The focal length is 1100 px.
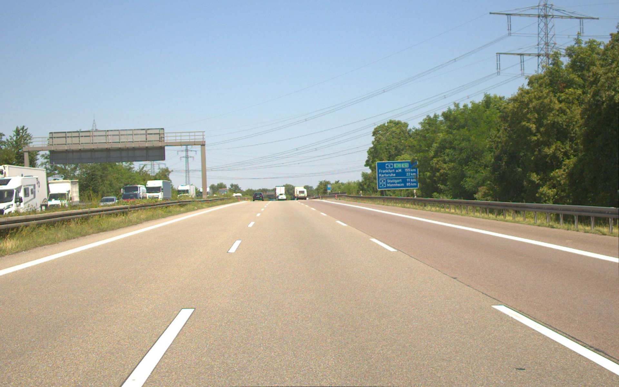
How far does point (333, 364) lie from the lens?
9.40 meters

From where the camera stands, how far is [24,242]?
1168 inches

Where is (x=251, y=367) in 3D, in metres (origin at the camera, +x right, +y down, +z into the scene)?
(-0.47, 1.49, 9.34)

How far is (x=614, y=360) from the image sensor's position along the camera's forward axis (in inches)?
369

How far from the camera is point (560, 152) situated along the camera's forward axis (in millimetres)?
56960

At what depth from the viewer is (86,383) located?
28.1 ft

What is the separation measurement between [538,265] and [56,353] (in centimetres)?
1259

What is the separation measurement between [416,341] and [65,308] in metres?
5.24

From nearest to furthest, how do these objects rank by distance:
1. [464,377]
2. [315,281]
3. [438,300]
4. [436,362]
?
[464,377] → [436,362] → [438,300] → [315,281]

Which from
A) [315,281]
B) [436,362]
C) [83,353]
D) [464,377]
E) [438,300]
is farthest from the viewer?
[315,281]

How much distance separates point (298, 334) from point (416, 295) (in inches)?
162

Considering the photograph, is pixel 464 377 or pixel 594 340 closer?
pixel 464 377

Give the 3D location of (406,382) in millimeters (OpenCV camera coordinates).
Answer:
(761, 1479, 8507)

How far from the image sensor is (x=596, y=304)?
1383cm

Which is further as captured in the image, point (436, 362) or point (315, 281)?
point (315, 281)

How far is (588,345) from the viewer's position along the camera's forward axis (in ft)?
34.0

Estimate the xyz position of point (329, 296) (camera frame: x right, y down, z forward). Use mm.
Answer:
(299, 1470, 15316)

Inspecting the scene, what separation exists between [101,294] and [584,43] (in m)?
49.0

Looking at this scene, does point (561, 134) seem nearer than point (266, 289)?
No

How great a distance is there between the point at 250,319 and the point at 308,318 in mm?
669

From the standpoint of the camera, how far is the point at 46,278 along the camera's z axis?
61.5 feet

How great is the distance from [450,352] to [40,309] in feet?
19.9

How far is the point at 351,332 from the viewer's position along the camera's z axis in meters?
11.5
